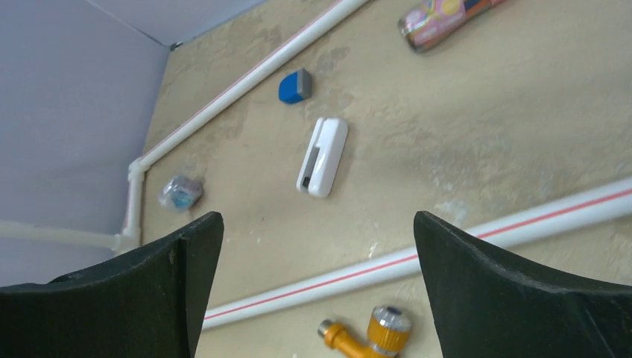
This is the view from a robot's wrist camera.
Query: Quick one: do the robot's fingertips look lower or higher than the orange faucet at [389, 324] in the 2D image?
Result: higher
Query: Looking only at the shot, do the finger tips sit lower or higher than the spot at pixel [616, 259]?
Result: higher
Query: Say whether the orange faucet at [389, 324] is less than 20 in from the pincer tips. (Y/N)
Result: Y
